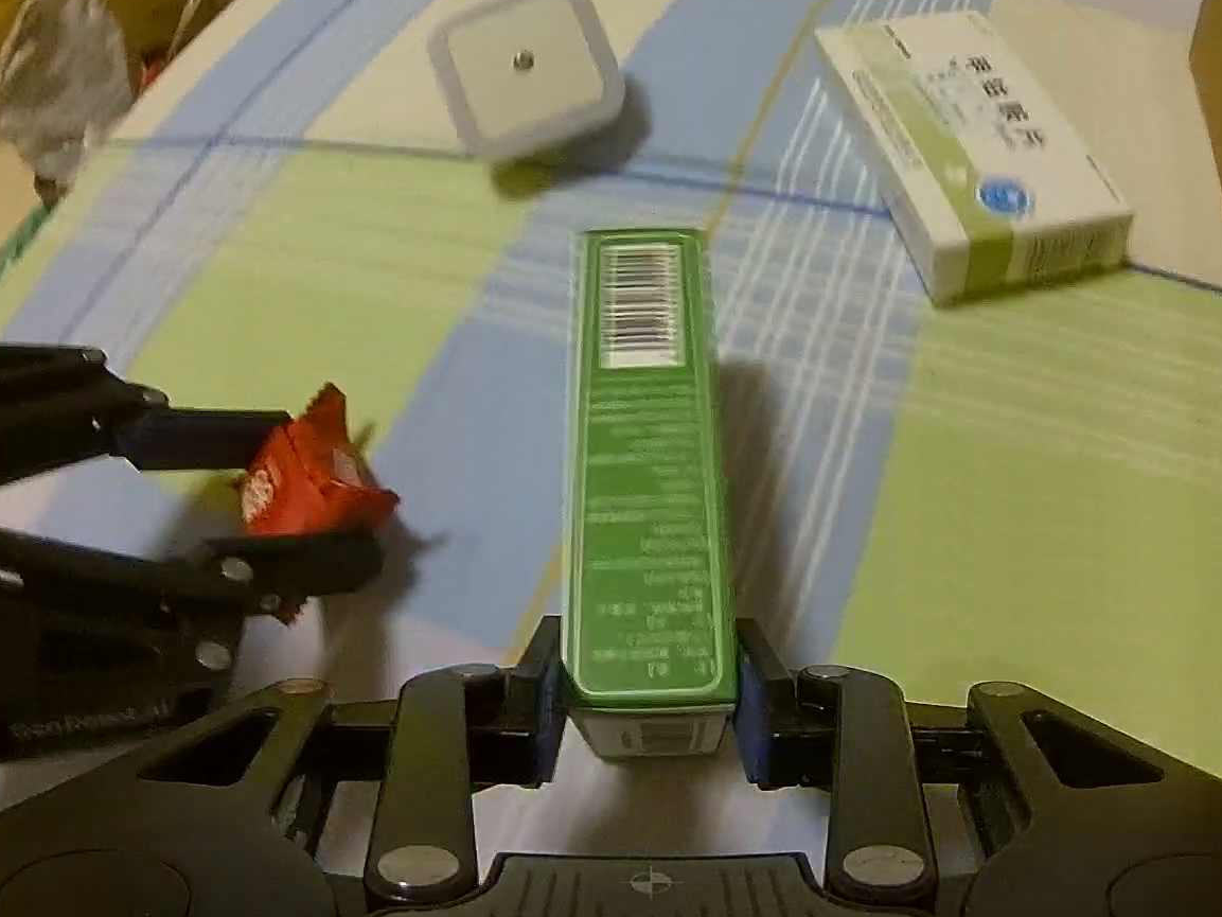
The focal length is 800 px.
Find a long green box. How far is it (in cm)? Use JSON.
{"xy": [649, 611], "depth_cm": 12.5}
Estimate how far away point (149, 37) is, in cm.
92.8
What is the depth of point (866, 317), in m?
0.234
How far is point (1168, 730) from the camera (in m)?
0.158
